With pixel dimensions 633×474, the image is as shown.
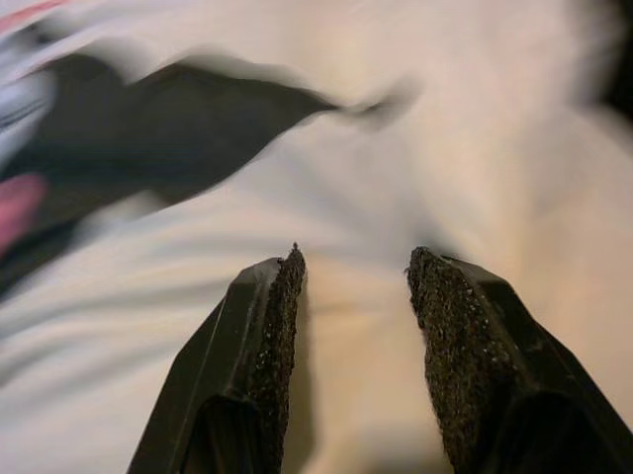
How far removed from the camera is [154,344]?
0.108 metres

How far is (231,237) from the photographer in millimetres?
117

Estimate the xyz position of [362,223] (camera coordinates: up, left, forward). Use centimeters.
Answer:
(0.3, -1.2, 11.0)

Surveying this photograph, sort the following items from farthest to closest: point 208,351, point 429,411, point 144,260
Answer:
point 144,260 > point 429,411 > point 208,351

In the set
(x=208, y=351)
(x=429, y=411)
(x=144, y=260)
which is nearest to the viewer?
(x=208, y=351)

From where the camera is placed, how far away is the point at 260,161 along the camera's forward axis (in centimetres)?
12.7

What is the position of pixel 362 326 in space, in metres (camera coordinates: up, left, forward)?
(-0.024, -0.012, 0.105)

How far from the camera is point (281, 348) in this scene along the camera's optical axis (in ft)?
0.263

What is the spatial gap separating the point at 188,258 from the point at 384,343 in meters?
0.060

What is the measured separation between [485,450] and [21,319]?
12.0 cm

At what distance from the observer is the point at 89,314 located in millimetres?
111

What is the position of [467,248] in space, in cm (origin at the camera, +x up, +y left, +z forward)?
(-0.4, -3.9, 10.3)

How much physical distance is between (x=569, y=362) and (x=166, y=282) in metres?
0.098

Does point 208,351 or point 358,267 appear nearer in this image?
point 208,351

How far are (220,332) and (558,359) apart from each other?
0.054 metres

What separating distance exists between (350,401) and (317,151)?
70mm

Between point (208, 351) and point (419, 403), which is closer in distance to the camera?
point (208, 351)

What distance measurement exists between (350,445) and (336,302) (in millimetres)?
35

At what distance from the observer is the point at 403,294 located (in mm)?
107

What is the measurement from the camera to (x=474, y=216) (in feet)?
0.337

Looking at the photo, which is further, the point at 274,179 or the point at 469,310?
the point at 274,179

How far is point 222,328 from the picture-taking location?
7.0 cm

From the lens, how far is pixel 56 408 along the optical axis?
100mm
